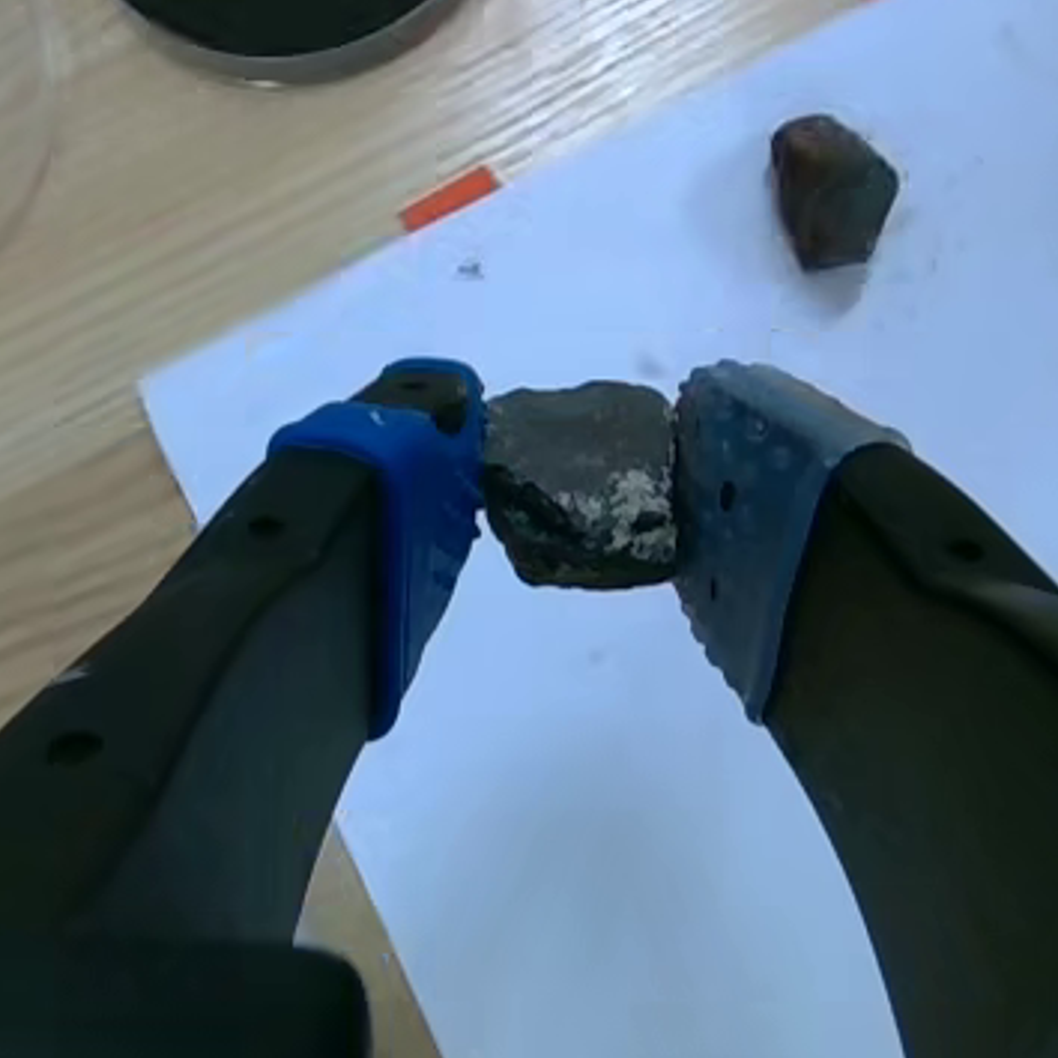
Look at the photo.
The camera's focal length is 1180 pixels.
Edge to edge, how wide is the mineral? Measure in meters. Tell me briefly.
I'd say 0.022 m.
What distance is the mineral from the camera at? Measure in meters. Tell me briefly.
Looks like 0.133 m.
